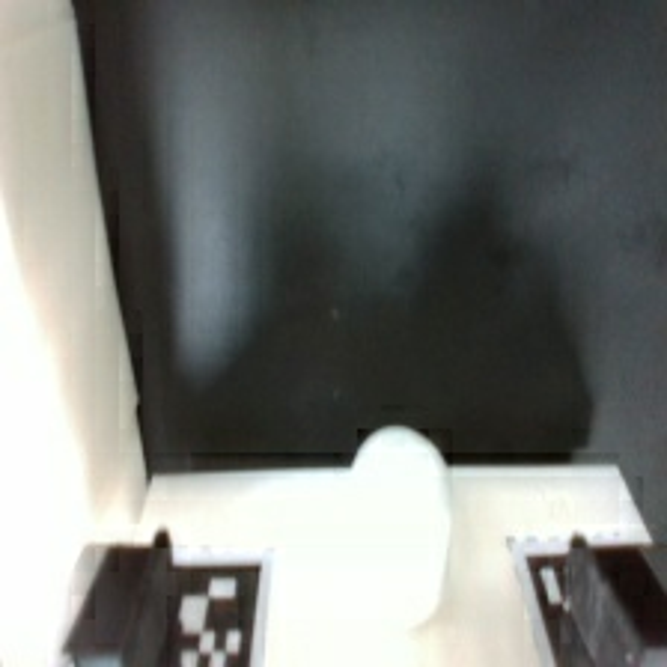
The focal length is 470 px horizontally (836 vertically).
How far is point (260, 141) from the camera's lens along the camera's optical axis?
0.10 metres

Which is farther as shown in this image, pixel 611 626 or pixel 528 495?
pixel 528 495

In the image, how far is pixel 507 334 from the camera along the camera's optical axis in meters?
0.11

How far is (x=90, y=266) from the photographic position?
3.38 inches

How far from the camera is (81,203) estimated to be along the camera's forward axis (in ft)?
0.27

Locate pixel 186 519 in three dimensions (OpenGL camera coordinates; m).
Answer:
(-0.033, -0.023, -0.102)

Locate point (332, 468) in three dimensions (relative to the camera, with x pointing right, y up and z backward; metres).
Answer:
(-0.002, -0.020, -0.121)

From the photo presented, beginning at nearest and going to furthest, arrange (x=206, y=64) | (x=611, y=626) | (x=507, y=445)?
1. (x=611, y=626)
2. (x=206, y=64)
3. (x=507, y=445)

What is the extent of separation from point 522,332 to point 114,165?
9.4 centimetres

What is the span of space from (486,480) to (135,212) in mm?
90

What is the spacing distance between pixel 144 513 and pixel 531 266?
9.3 centimetres

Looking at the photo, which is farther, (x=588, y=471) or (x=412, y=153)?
(x=588, y=471)

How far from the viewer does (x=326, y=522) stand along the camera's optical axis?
10.1 cm

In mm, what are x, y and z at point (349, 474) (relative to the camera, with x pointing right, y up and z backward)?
(3, -21, -121)

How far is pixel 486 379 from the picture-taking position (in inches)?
4.54

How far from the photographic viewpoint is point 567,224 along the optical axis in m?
0.10

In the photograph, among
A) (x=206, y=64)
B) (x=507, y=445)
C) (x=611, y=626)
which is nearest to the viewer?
(x=611, y=626)

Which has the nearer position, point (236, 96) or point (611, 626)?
point (611, 626)

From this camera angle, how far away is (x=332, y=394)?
116mm

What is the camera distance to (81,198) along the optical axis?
8.3 cm

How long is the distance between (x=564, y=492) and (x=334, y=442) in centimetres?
5.6

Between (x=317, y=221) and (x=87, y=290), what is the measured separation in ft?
0.15
